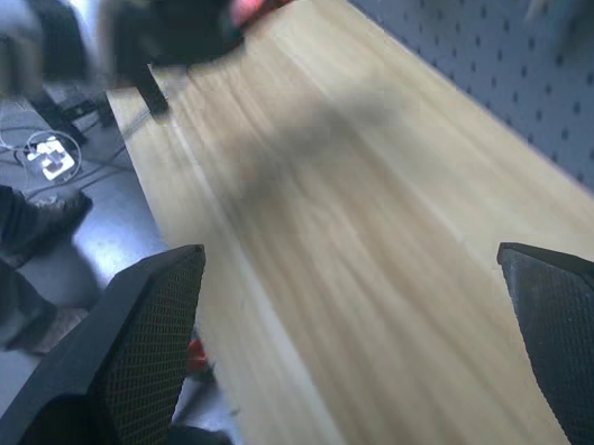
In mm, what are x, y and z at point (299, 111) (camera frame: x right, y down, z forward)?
(2, -105, 416)

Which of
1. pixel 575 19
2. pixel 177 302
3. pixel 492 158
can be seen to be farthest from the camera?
pixel 492 158

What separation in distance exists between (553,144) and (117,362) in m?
0.347

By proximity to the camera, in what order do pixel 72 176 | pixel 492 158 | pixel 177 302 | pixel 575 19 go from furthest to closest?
pixel 72 176
pixel 492 158
pixel 575 19
pixel 177 302

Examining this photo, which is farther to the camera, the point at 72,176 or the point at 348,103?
the point at 72,176

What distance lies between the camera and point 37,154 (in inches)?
55.41

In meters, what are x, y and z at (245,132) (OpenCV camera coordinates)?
(-0.048, -0.084, 0.413)

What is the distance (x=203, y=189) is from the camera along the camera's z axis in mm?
383

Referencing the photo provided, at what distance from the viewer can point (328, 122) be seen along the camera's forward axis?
40.1cm

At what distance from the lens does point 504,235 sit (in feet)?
1.012

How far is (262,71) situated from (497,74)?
0.233m

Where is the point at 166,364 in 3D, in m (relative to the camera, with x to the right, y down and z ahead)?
(-0.023, 0.026, 0.080)

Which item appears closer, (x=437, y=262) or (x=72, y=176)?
(x=437, y=262)

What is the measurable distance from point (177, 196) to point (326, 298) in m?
0.165

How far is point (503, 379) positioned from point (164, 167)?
31.9 cm

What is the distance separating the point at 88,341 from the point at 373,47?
17.59 inches

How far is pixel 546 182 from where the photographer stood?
32.6cm

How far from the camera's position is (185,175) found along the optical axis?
0.397m

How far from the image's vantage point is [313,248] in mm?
331

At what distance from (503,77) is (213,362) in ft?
0.989

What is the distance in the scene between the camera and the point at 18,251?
1.180 m

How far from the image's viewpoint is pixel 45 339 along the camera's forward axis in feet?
3.329

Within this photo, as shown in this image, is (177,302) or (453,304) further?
(453,304)
